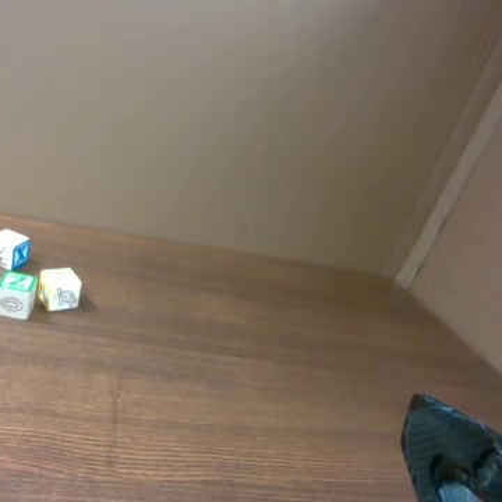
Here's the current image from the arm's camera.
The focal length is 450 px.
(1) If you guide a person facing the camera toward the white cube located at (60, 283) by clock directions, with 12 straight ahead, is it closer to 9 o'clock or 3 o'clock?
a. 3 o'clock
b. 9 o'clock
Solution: a. 3 o'clock
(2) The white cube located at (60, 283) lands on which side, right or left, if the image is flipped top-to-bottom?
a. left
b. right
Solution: a. left
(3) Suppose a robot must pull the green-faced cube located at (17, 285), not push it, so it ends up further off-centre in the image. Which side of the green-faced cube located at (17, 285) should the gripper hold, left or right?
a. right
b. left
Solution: b. left
